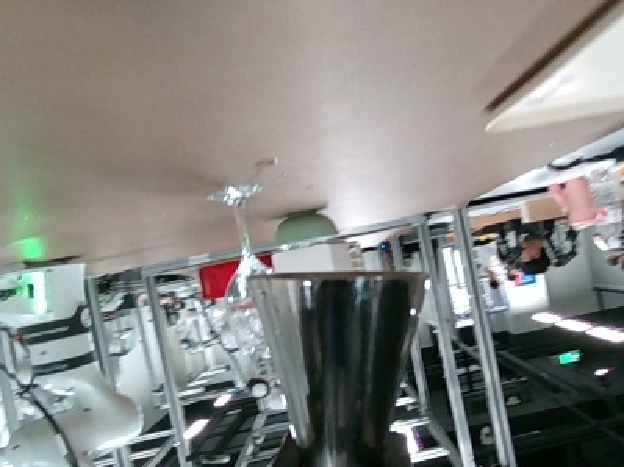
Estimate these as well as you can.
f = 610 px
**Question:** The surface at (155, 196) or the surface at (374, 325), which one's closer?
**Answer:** The nearer one is the surface at (374, 325).

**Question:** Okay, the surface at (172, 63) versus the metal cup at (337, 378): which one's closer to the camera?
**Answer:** Pretty sure it's the metal cup at (337, 378).

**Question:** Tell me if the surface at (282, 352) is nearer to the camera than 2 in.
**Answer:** no

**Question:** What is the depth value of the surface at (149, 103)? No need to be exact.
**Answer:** The depth is 14 in.

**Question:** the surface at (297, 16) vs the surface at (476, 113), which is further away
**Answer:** I think the surface at (476, 113).

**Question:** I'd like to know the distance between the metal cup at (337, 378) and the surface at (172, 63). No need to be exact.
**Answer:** It comes to 9 in.

